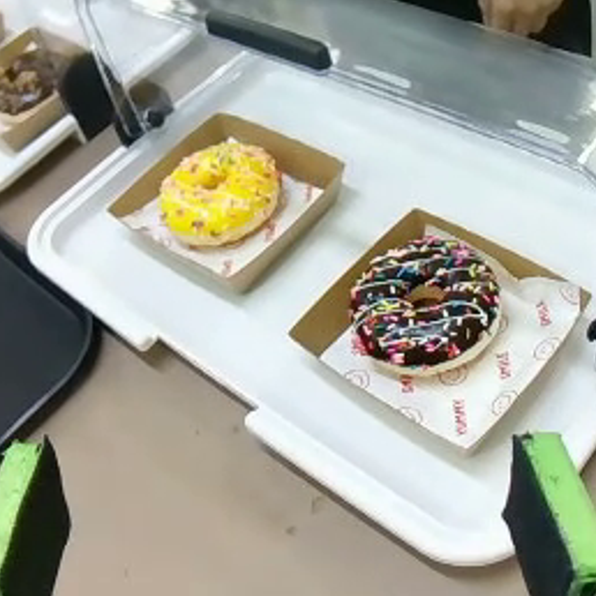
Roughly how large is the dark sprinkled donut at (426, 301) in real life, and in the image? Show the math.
Physical span ≈ 9.2 cm
Edge pixels: (353, 328), (496, 280)
Apparent span = √((496 − 353)² + (328 − 280)²) = 151 px
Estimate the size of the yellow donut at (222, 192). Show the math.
Physical span ≈ 9.0 cm
Edge pixels: (168, 221), (275, 167)
Apparent span = √((275 − 168)² + (221 − 167)²) = 120 px
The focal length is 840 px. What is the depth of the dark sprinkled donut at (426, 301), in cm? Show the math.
Depth = focal length × physical span / apparent span = 840 × 9.2 / 151 = 51.2 cm
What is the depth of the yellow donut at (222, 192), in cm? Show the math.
Depth = focal length × physical span / apparent span = 840 × 9.0 / 120 = 63.0 cm
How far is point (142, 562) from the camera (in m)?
0.457
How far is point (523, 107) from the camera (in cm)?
40.2
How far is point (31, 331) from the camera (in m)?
0.601
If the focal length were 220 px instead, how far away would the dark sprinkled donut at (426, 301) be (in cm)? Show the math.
Depth = focal length × physical span / apparent span = 220 × 9.2 / 151 = 13.4 cm
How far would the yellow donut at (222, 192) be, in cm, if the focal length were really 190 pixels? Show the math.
Depth = focal length × physical span / apparent span = 190 × 9.0 / 120 = 14.2 cm
